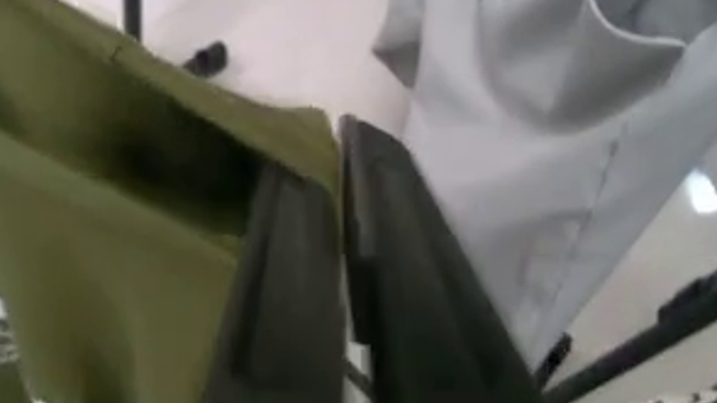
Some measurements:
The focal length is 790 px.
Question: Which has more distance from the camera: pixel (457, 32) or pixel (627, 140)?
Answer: pixel (457, 32)

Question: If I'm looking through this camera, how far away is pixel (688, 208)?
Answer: about 142 centimeters

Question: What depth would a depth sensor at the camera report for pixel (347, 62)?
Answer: about 141 centimeters

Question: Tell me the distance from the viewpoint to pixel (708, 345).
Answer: about 129 centimeters

